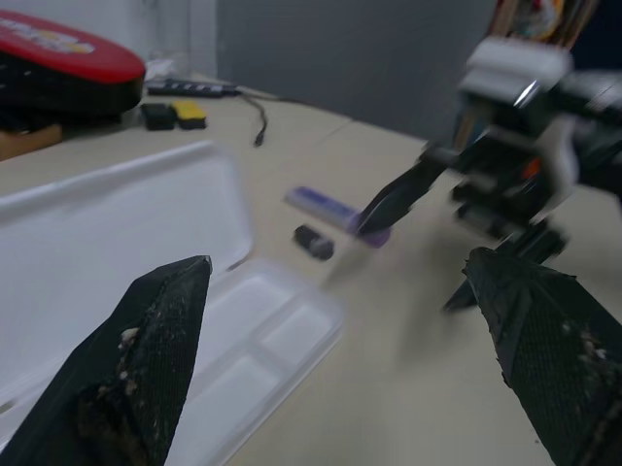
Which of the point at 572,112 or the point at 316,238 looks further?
the point at 316,238

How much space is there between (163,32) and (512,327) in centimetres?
77.8

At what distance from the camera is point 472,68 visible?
0.188 m

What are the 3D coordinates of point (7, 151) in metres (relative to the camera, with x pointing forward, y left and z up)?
(0.402, 0.324, 0.089)

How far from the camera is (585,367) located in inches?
2.42

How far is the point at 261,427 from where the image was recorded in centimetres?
20.0

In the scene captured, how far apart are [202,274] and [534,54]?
17.2 centimetres

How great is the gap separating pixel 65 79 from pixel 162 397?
464 mm

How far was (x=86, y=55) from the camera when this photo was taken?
1.473 ft

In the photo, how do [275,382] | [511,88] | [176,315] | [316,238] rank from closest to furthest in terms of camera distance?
[176,315], [511,88], [275,382], [316,238]

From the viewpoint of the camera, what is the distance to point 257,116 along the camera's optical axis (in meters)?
0.610

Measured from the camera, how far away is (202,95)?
646mm

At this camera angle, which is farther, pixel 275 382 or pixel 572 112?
pixel 275 382

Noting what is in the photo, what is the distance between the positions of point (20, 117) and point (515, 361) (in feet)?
1.669

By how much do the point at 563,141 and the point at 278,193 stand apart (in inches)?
10.64

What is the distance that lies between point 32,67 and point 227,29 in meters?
0.574

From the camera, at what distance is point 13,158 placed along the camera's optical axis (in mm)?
410

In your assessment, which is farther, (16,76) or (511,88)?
(16,76)

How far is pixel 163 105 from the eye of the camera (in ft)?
1.750

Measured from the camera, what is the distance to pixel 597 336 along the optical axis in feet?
0.201

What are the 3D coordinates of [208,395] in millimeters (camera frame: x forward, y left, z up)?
(208, 56, -88)

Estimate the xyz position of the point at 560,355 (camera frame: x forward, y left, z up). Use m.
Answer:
(0.067, -0.044, -0.022)

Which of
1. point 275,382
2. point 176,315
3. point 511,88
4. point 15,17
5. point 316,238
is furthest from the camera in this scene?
point 15,17
